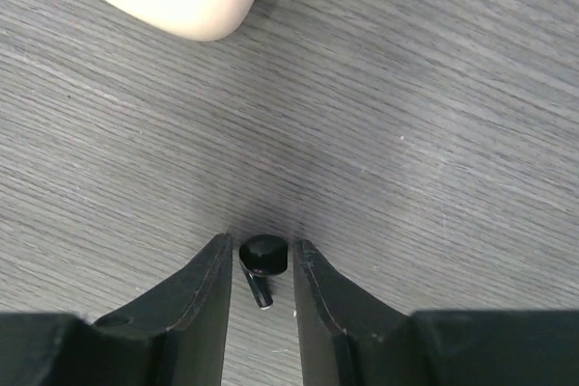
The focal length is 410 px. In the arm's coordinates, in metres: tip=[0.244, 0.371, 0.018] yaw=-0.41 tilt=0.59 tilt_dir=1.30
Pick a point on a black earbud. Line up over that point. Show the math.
Black earbud: pixel (263, 253)
Where the gripper would land: (260, 247)
Gap right in the picture ≈ 0.001 m
Gap up in the picture ≈ -0.002 m
Picture right, in the arm's axes = (cos(yaw), sin(yaw)) = (cos(-0.41), sin(-0.41)) = (0.917, -0.399)
Picture up, in the arm's axes = (-sin(yaw), cos(yaw)) = (0.399, 0.917)
Move = gap right · picture right + gap up · picture up = 0.001 · (0.917, -0.399) + (-0.002) · (0.399, 0.917) = (0.000, -0.002) m
New position = tip + move = (0.244, 0.371) + (0.000, -0.002) = (0.244, 0.369) m
Distance to move = √(0.000² + (-0.002)²) = 0.002 m
Lined up already (within 0.02 m)? 0.002 < 0.02, so yes
